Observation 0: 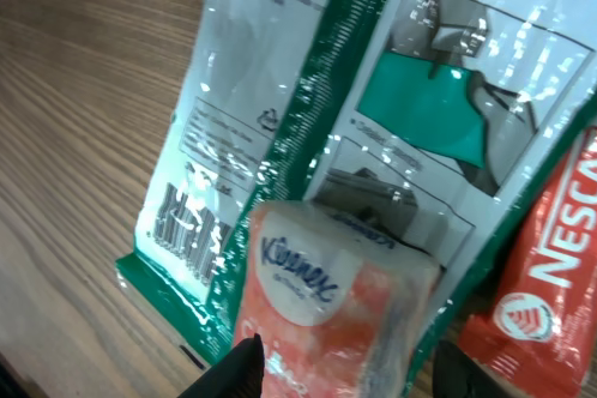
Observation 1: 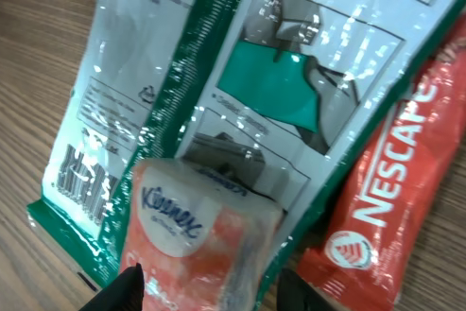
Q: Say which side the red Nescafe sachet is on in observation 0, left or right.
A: right
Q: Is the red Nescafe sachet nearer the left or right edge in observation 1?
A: right
